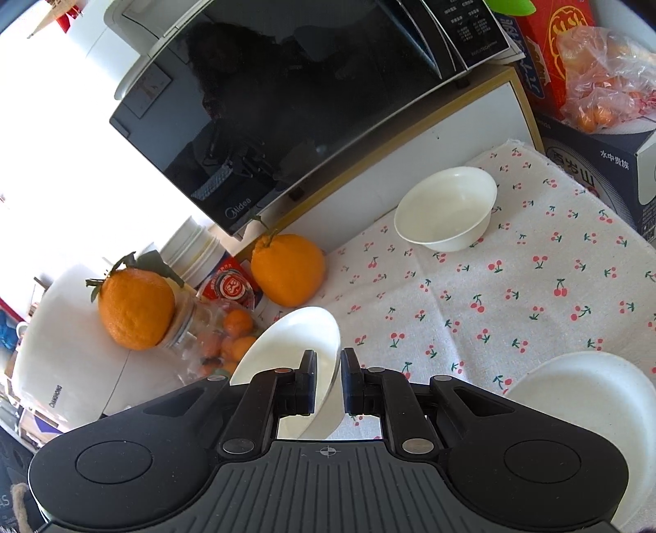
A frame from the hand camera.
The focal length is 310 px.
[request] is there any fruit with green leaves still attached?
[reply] Yes, an orange fruit on the left still has green leaves on it.
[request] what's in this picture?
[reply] A tilted wrist-camera view of a black gripper over a cherry-print cloth with white bowls, two large orange fruits, a jar of small orange fruits and a microwave behind.
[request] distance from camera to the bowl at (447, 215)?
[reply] 33.1 centimeters
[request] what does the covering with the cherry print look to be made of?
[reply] Fabric, like a tablecloth
